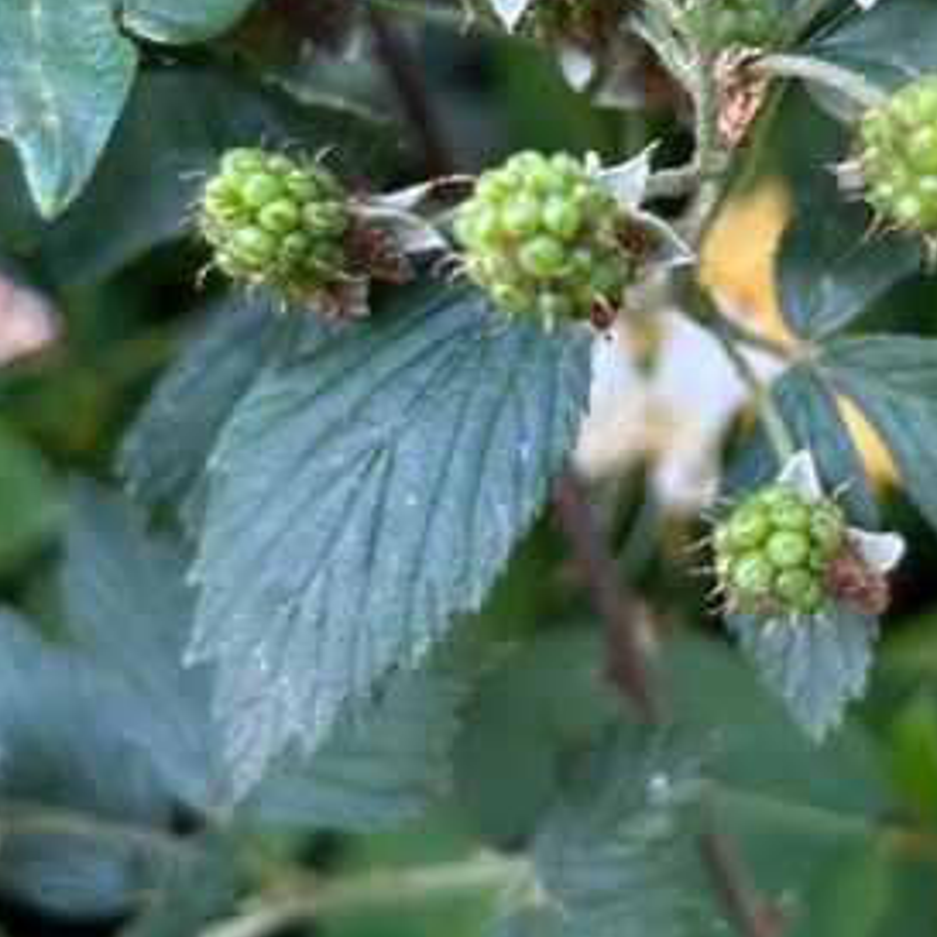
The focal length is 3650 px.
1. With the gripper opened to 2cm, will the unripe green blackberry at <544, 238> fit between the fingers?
Yep.
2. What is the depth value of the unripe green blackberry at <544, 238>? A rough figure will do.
22cm.
